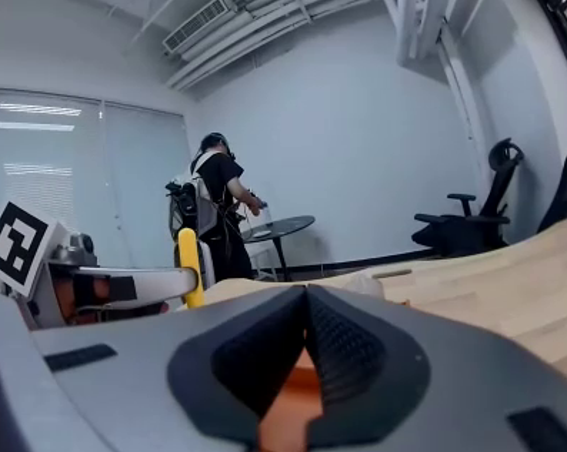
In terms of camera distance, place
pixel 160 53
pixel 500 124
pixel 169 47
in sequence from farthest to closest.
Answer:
pixel 160 53 > pixel 169 47 > pixel 500 124

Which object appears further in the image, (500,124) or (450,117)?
(450,117)

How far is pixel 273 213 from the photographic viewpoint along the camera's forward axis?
99.40 inches

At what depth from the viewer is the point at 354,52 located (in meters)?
1.640

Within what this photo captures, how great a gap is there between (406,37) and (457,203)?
1.537 meters

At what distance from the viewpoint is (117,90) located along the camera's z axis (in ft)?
5.624

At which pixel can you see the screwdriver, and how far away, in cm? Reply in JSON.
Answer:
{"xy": [189, 264], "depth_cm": 21.6}

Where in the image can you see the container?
(289,421)

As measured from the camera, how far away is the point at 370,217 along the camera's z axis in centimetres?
206.4

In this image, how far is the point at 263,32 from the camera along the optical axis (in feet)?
5.433

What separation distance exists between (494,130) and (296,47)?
2.150m

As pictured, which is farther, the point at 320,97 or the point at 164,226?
the point at 164,226

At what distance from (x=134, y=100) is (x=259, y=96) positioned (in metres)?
1.433

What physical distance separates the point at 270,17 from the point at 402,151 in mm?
1850

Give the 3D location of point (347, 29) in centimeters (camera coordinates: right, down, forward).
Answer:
(64.5, -202.1, 158.6)

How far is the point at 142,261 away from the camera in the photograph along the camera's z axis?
2.044 metres

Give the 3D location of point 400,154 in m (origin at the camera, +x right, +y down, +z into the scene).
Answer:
(1.100, -0.638, 1.764)

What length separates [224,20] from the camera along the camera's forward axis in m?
1.523

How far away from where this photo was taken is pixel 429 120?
155.5cm
